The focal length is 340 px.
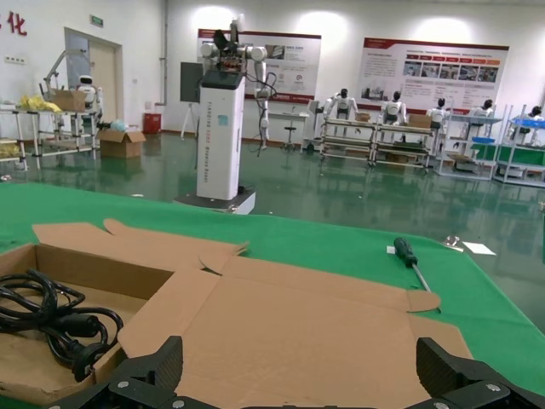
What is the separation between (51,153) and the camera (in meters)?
4.495

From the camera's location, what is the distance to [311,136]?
21.192ft

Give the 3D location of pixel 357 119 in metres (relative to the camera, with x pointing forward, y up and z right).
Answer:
(6.066, 1.579, 1.508)

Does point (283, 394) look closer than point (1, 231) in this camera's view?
Yes

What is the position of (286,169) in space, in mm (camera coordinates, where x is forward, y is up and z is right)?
(5109, 570, 186)

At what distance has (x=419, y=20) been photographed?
586.2cm

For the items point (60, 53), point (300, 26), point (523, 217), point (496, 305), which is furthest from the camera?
point (300, 26)

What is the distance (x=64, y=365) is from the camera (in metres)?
0.336

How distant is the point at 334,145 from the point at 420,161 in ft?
5.135

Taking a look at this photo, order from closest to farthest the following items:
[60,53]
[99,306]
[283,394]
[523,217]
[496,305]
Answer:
[283,394]
[99,306]
[496,305]
[523,217]
[60,53]

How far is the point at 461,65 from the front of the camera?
591.5cm

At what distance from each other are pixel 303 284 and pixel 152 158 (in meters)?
5.043

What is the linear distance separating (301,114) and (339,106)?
2.522ft

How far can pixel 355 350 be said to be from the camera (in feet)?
1.178

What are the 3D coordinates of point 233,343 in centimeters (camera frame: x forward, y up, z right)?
(34.7, -14.3, -4.2)

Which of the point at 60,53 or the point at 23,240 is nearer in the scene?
the point at 23,240

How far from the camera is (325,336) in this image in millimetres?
378

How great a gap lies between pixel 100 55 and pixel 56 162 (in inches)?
96.56

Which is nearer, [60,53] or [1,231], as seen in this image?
[1,231]

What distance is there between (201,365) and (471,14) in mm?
7305

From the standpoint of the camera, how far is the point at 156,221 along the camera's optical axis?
2.466 feet

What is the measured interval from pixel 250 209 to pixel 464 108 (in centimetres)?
517.0

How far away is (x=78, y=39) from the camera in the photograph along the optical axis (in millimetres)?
5370
